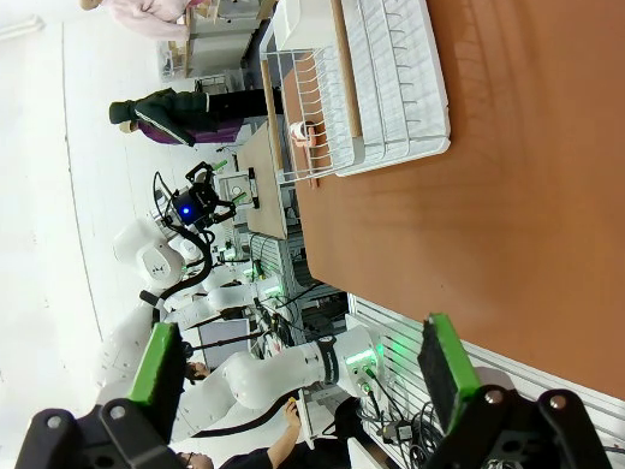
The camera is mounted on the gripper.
Q: Going by depth from the camera, is the rack near x=379, y=59 the nearer one relative to the table near x=547, y=166?
A: No.
Q: How far do you reckon the rack near x=379, y=59 is from the table near x=547, y=166? Give it in feet.
A: Between the rack near x=379, y=59 and the table near x=547, y=166, the distance is 1.3 feet.
Q: Judge whether pixel x=17, y=245 lies more than 4 feet away from the camera.
A: Yes.
Q: the depth at pixel x=17, y=41? Give it in feet.
A: Along the camera's viewing axis, pixel x=17, y=41 is 9.7 feet out.
Q: Tell me the distance from the camera to pixel x=368, y=310. Give it in feet.
A: The picture puts pixel x=368, y=310 at a depth of 3.8 feet.
Q: Relative to the camera, is pixel x=597, y=0 nearer than pixel x=128, y=47?
A: Yes.
Q: What is the Euclidean distance between pixel x=368, y=310 and pixel x=23, y=309? Give it in feet.
A: The 3D distance between pixel x=368, y=310 and pixel x=23, y=309 comes to 10.3 feet.
